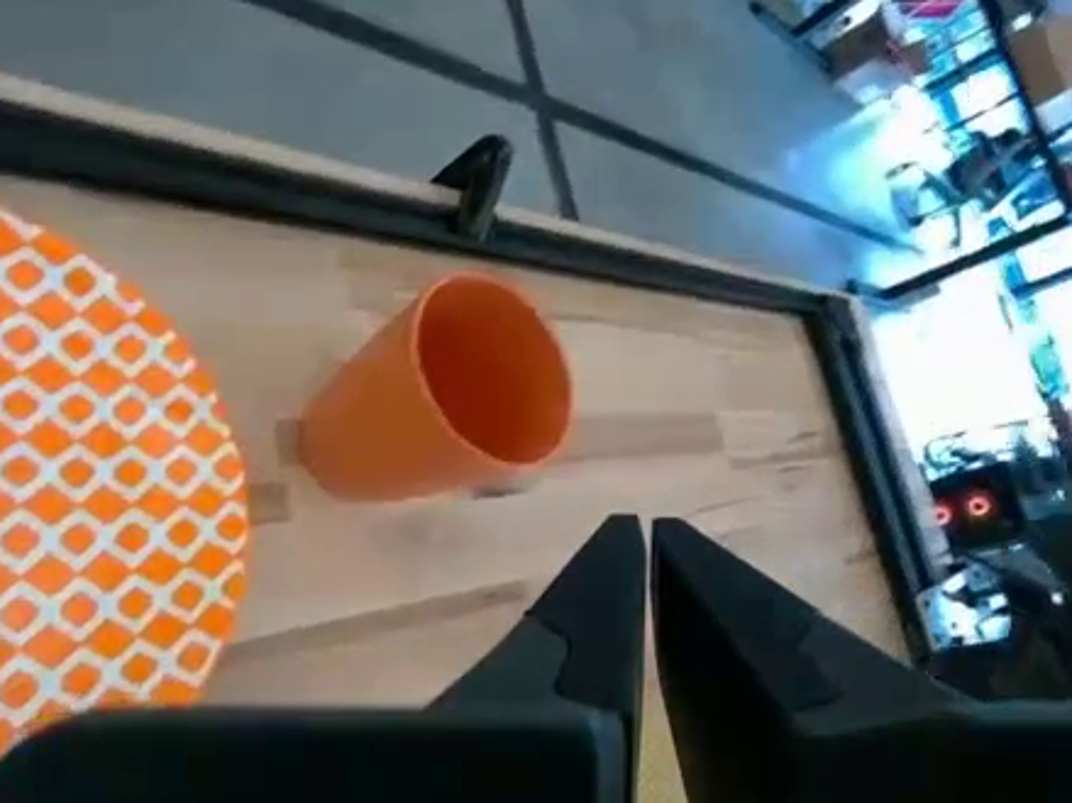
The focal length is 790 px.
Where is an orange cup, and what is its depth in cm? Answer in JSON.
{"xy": [387, 416], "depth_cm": 28.6}
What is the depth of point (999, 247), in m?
3.225
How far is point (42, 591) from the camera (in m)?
0.250
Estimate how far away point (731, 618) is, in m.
0.074
